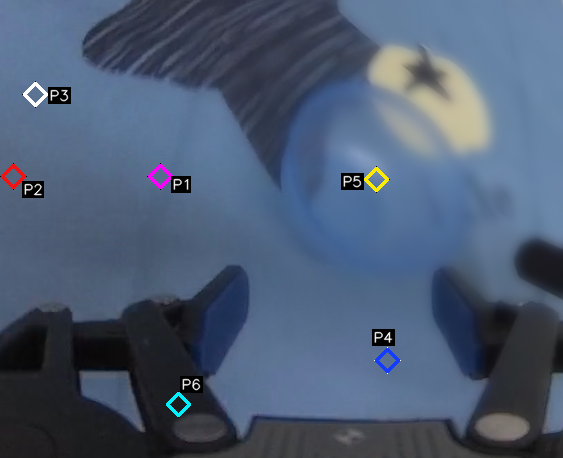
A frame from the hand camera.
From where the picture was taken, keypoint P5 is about 0.292m away.
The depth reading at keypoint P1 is 0.239m.
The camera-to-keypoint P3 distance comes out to 0.225m.
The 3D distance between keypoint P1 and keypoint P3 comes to 0.076m.
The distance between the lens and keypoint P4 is 0.255m.
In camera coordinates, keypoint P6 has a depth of 0.070m.
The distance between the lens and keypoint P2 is 0.209m.
